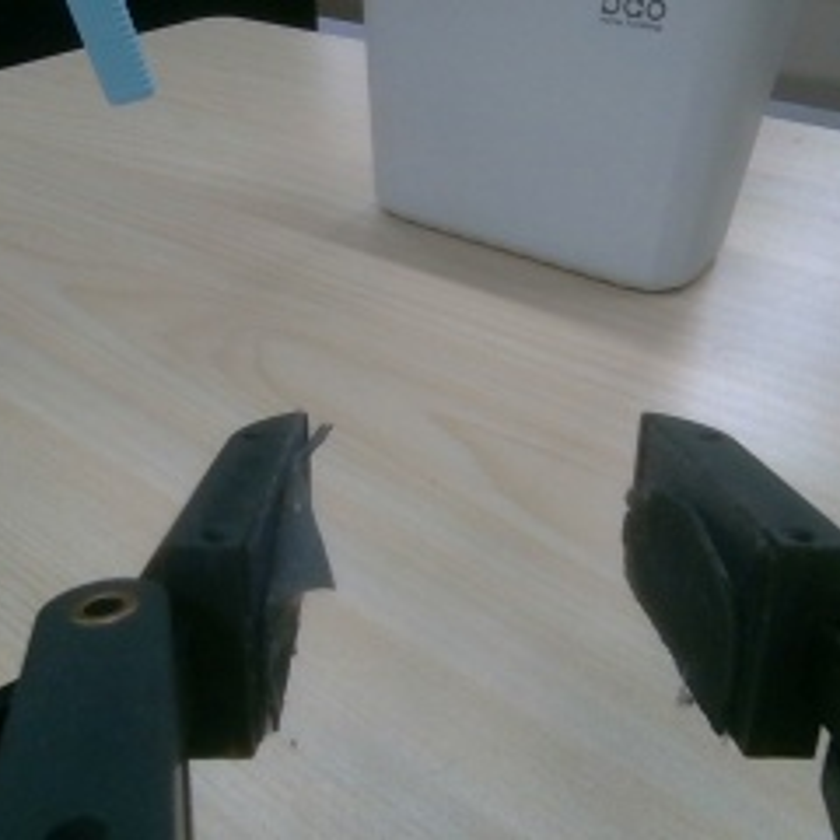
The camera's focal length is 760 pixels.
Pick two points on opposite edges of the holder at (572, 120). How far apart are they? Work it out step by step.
True size ≈ 14.2 cm
Edges: (372, 145), (754, 145)
Size in the image = 754 − 372 = 382 px
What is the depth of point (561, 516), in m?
0.20
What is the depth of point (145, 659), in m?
0.06
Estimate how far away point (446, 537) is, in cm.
19.3
